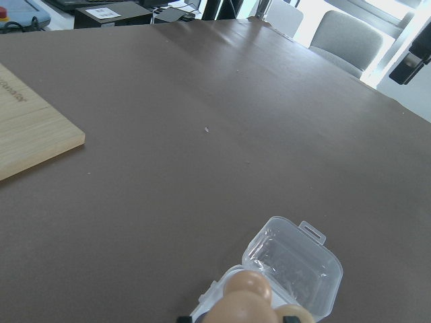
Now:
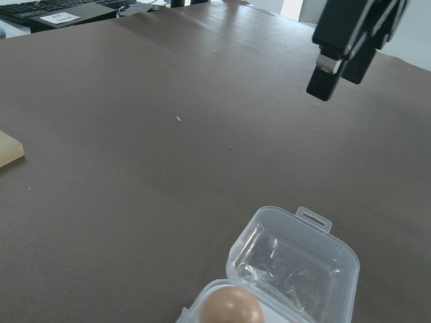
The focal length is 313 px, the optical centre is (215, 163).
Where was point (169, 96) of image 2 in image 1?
[199, 107]
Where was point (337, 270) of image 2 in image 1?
[324, 275]
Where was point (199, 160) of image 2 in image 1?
[222, 169]
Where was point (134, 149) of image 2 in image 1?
[171, 151]
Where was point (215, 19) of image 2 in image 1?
[240, 38]
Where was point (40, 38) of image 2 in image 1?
[90, 34]
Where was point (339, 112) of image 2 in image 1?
[340, 144]
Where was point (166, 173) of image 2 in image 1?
[196, 175]
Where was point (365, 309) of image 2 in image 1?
[341, 307]
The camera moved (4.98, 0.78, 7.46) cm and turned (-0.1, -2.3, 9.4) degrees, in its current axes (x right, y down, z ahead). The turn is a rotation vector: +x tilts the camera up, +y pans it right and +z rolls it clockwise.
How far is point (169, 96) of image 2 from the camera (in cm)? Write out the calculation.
Match in image 1: (199, 107)
Lens distortion: small
Without the rotation = (199, 107) rotated by (0.1, 2.3, -9.4) degrees = (203, 109)
Disparity in x = 203 − 169 = 34 px
Pixels from centre = 203 − 215 = -12 px
Depth = (focal length × move right − pixels from centre × move ahead) ÷ disparity = (313 × 4.98 − (-12) × 7.46) ÷ 34 = (1558.74 − (-89.52)) ÷ 34 = 1648.26 ÷ 34 = 48.5 cm
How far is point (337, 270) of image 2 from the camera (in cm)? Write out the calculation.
Match in image 1: (324, 275)
Lens distortion: small
Without the rotation = (324, 275) rotated by (0.1, 2.3, -9.4) degrees = (355, 256)
Disparity in x = 355 − 337 = 18 px
Pixels from centre = 355 − 215 = 140 px
Depth = (focal length × move right − pixels from centre × move ahead) ÷ disparity = (313 × 4.98 − 140 × 7.46) ÷ 18 = (1558.74 − 1044.4) ÷ 18 = 514.34 ÷ 18 = 28.6 cm
